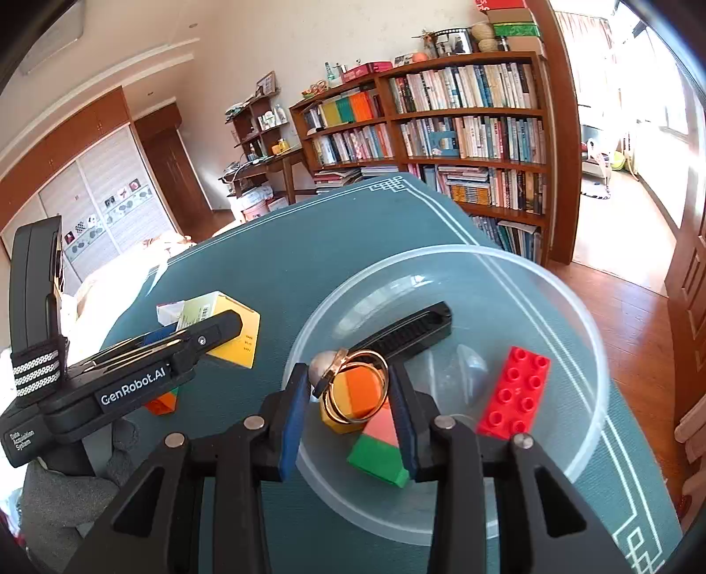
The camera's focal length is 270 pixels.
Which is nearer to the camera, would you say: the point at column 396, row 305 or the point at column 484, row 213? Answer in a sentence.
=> The nearer to the camera, of the point at column 396, row 305 and the point at column 484, row 213, is the point at column 396, row 305.
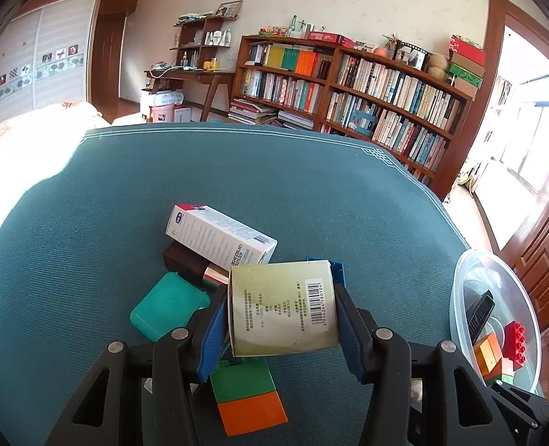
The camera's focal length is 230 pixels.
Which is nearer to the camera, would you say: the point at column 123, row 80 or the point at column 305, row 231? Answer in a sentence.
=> The nearer to the camera, of the point at column 123, row 80 and the point at column 305, row 231, is the point at column 305, row 231.
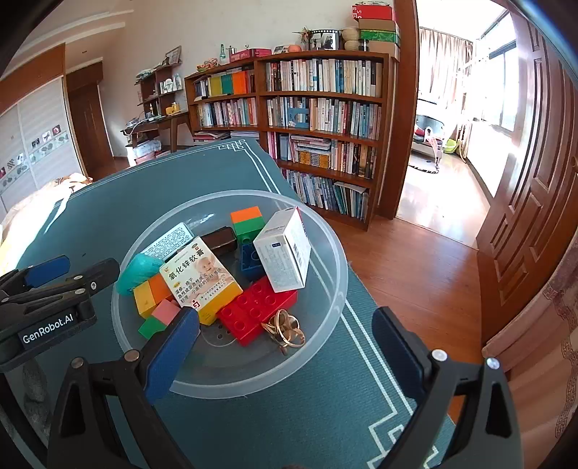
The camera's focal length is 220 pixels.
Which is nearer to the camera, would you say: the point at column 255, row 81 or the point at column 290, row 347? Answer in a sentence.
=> The nearer to the camera, of the point at column 255, row 81 and the point at column 290, row 347, is the point at column 290, row 347.
